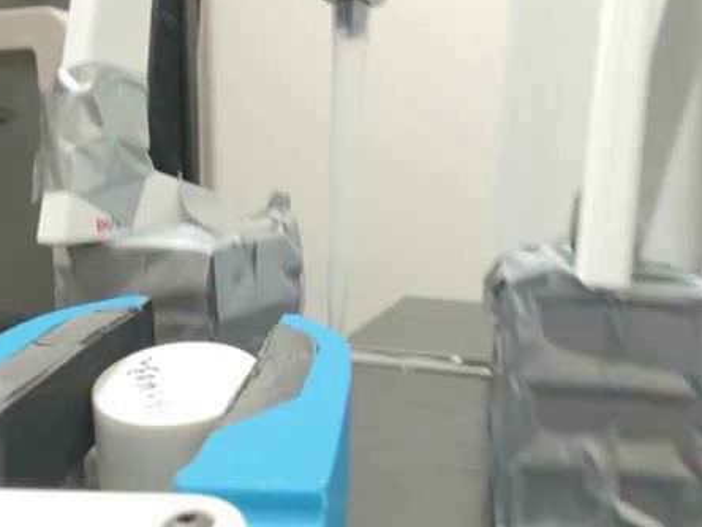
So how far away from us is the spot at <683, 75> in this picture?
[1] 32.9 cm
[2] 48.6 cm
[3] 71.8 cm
1
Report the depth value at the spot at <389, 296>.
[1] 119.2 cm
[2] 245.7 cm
1
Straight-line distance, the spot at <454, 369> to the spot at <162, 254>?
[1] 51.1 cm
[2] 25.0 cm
2
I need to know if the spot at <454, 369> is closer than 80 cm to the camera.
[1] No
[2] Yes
2
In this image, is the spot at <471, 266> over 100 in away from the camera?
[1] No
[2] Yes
1
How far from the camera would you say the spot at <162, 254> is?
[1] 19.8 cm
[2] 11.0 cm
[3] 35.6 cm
3
